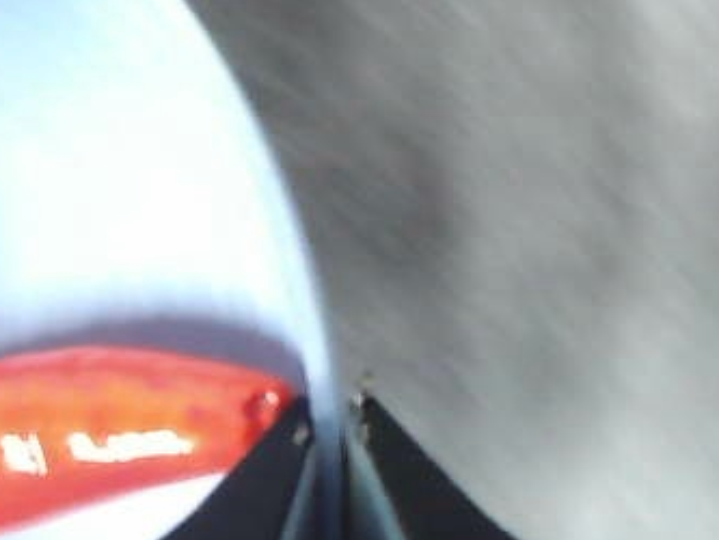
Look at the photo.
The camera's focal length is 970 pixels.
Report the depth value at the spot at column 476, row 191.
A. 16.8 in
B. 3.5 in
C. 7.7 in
C
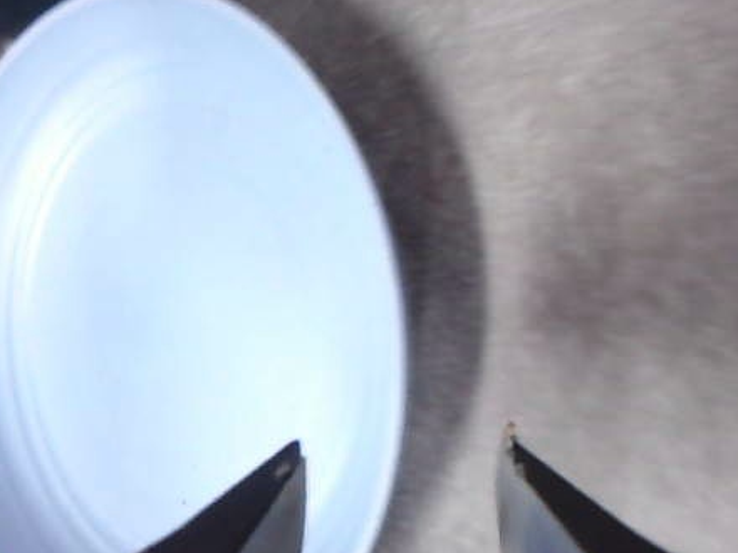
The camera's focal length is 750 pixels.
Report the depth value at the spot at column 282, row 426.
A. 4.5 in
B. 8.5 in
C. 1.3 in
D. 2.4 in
B
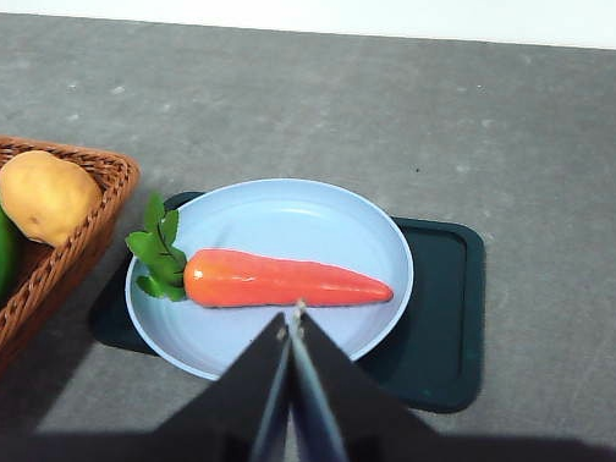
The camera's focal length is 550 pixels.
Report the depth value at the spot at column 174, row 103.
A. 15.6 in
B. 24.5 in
B
